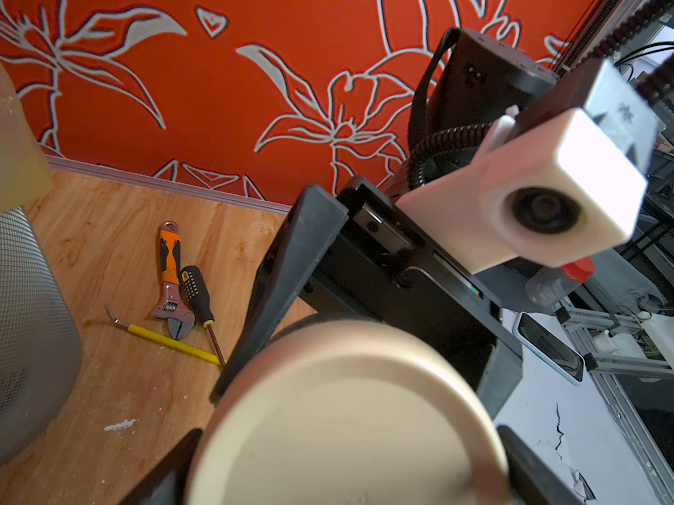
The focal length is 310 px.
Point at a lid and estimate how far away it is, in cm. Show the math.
Position in the image: (350, 454)
Edge pixels: (202, 436), (498, 436)
Size in pixels = 498 - 202 = 296 px
Physical size ≈ 6.6 cm
Depth = focal length * physical size / size in pixels = 310 * 6.6 / 296 = 6.9 cm
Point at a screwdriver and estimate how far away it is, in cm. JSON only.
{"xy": [193, 289], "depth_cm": 44.9}
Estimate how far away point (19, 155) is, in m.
0.188
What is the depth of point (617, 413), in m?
0.599
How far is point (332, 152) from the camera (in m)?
0.649
